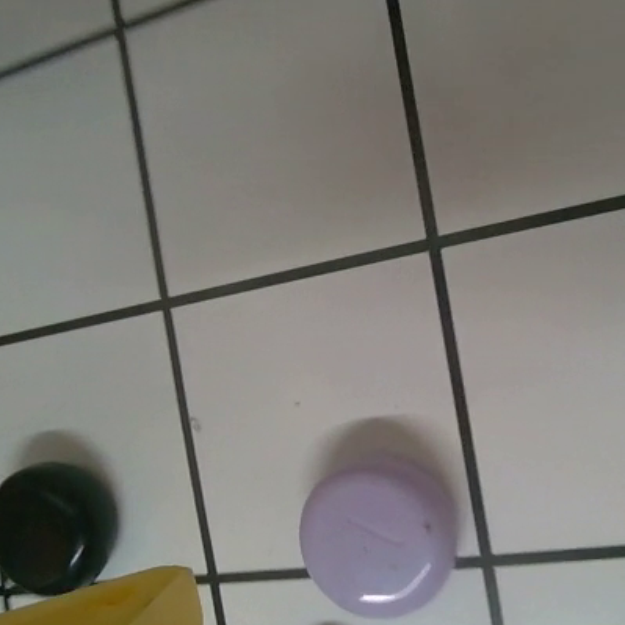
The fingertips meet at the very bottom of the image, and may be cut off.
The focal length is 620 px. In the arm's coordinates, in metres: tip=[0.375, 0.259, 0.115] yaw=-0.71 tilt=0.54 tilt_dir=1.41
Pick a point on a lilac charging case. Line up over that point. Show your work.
Lilac charging case: at (378, 523)
Going straight down, the gripper lands at: (510, 475)
Gap right in the image ~ -0.036 m
Gap up in the image ~ -0.012 m
Image right, in the arm's axes = (cos(yaw), sin(yaw)) = (cos(-0.71), sin(-0.71)) = (0.758, -0.652)
Image up, in the arm's axes = (-sin(yaw), cos(yaw)) = (0.652, 0.758)
Move = gap right * image right + gap up * image up = -0.036 * (0.758, -0.652) + (-0.012) * (0.652, 0.758) = (-0.035, 0.014) m
Goal = tip + move = (0.375, 0.259) + (-0.035, 0.014) = (0.340, 0.273) m
Distance to move = sqrt((-0.035)**2 + 0.014**2) = 0.038 m
Lined up before moving (within 0.02 m)? 0.038 >= 0.02, so no
